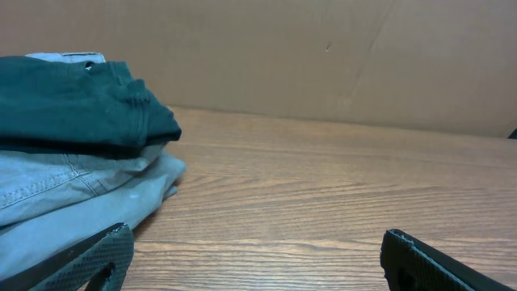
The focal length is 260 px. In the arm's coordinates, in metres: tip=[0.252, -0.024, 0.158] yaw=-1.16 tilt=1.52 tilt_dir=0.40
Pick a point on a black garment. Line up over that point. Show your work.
Black garment: pixel (77, 108)
Going straight down, the gripper lands: below the image
Gap right in the image ≈ -0.162 m
Gap up in the image ≈ 0.159 m
Image right, in the arm's axes = (cos(yaw), sin(yaw)) = (cos(-1.16), sin(-1.16)) = (0.399, -0.917)
Image up, in the arm's axes = (-sin(yaw), cos(yaw)) = (0.917, 0.399)
Move = gap right × image right + gap up × image up = -0.162 × (0.399, -0.917) + 0.159 × (0.917, 0.399) = (0.081, 0.212) m
Target = tip + move = (0.252, -0.024) + (0.081, 0.212) = (0.333, 0.188) m
Length of the move = √(0.081² + 0.212²) = 0.227 m
Lined up before moving (within 0.02 m)? 0.227 ≥ 0.02, so no
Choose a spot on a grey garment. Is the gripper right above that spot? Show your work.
Grey garment: pixel (35, 238)
Going straight down, the gripper lands: below the image
Gap right in the image ≈ -0.151 m
Gap up in the image ≈ 0.070 m
Image right, in the arm's axes = (cos(yaw), sin(yaw)) = (cos(-1.16), sin(-1.16)) = (0.399, -0.917)
Image up, in the arm's axes = (-sin(yaw), cos(yaw)) = (0.917, 0.399)
Move = gap right × image right + gap up × image up = -0.151 × (0.399, -0.917) + 0.070 × (0.917, 0.399) = (0.004, 0.166) m
Target = tip + move = (0.252, -0.024) + (0.004, 0.166) = (0.256, 0.142) m
Length of the move = √(0.004² + 0.166²) = 0.166 m
Lined up (within 0.02 m)? 0.166 ≥ 0.02, so no
